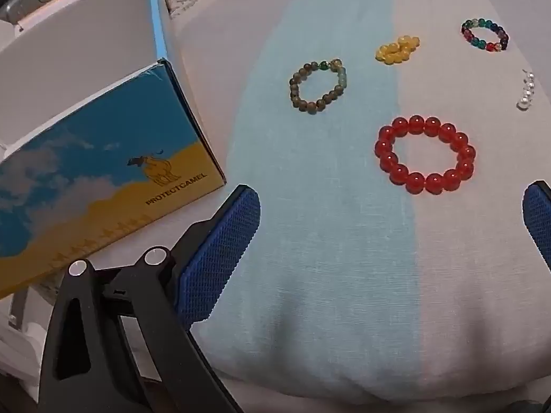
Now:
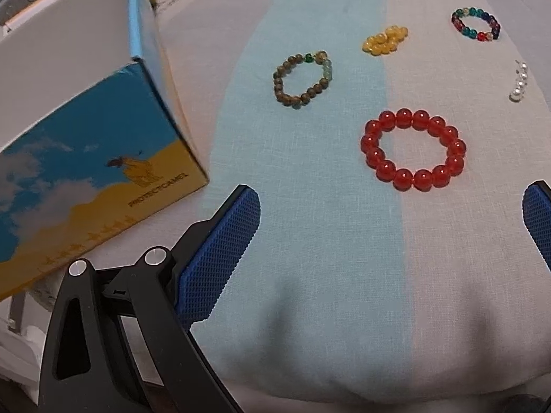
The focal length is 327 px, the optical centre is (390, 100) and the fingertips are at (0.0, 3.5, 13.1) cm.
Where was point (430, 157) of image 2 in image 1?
[441, 162]
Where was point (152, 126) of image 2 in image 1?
[174, 126]
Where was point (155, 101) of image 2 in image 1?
[179, 103]
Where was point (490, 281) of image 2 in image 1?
[496, 283]
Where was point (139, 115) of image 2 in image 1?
[162, 116]
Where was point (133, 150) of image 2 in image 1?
[154, 149]
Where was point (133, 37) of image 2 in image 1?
[158, 39]
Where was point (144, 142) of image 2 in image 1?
[165, 142]
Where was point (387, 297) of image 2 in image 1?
[396, 298]
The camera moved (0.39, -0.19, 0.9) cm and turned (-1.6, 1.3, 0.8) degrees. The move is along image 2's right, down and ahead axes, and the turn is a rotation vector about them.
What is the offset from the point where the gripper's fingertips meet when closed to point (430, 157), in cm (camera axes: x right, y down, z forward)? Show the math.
In image 1: (441, 162)
Lens distortion: small
With the camera's turn undone = (441, 162) rotated by (1.6, -1.3, -0.8) degrees = (434, 152)
Parallax in y = 152 - 157 = -5 px, too small to triangulate
Depth: about 23.7 cm
Right of the camera = (x - centre x) * depth / focal length = (430 - 390) * 23.7 / 327 = 2.9 cm
Down from the camera = (y - centre y) * depth / focal length = (157 - 100) * 23.7 / 327 = 4.1 cm
Offset = (right, down, depth) - fingertips = (2.9, 4.1, 23.7) - (0.0, 3.5, 13.1) = (2.9, 0.6, 10.6) cm
Between the fingers? no
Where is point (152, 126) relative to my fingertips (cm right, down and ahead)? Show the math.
In image 1: (174, 126)
Lens distortion: too large to triangulate
Depth: about 15.6 cm
Right of the camera: about -14.2 cm
Down from the camera: about 1.6 cm
Offset = (right, down, depth) - fingertips = (-14.2, 1.6, 15.6) - (0.0, 3.5, 13.1) = (-14.2, -1.9, 2.5) cm
Between the fingers? no
